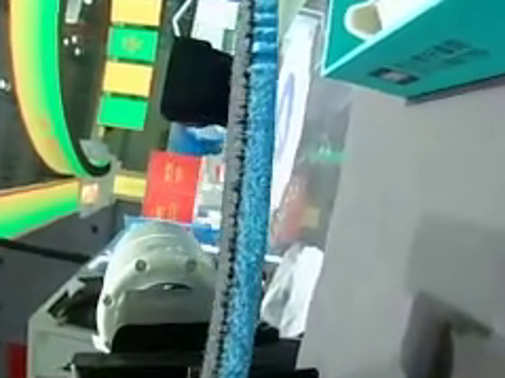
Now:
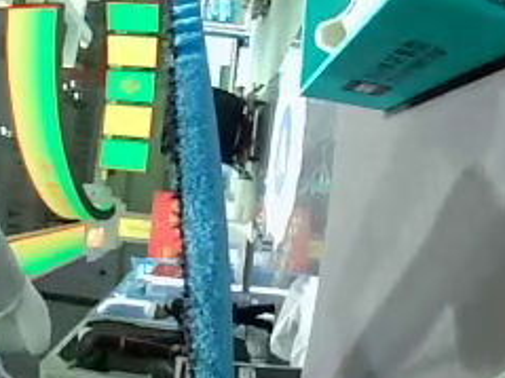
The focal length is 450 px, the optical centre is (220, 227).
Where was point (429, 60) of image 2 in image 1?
[465, 59]
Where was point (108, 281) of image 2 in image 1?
[100, 238]
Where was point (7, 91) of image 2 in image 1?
[8, 46]
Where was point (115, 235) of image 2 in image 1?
[109, 192]
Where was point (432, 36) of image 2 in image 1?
[473, 39]
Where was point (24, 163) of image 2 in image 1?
[21, 118]
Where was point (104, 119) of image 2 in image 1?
[104, 75]
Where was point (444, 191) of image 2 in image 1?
[466, 188]
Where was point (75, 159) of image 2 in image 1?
[73, 115]
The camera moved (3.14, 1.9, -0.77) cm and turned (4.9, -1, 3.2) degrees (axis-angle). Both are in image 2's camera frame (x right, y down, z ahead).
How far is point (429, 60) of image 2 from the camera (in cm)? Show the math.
Same point in image 1: (465, 59)
Lens distortion: too large to triangulate
Depth by eye ≈ 38.7 cm
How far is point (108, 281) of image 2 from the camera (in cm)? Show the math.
Same point in image 1: (100, 238)
Lens distortion: small
Corrected for the turn = (100, 238) rotated by (-4.9, 1, -3.2) degrees = (110, 283)
Shift in x = 110 − 108 = 2 px, too small to triangulate
Depth by eye ≈ 793.7 cm
